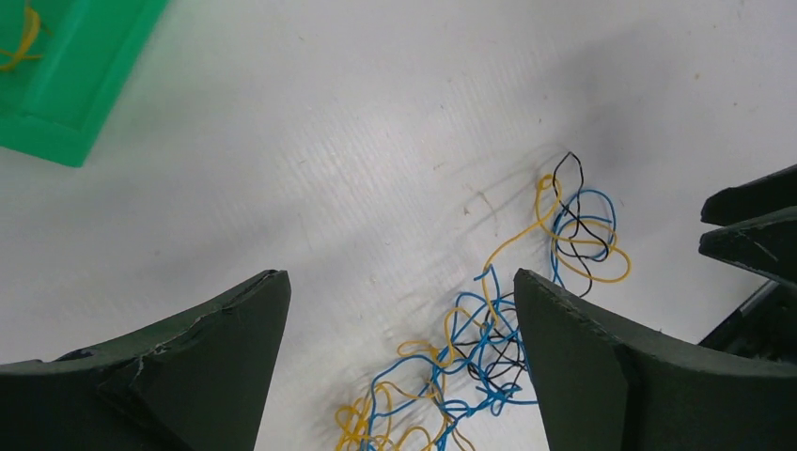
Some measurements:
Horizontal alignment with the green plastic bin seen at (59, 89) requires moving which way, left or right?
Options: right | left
left
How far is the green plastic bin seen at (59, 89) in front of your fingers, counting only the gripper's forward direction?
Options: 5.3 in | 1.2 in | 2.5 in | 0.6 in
2.5 in
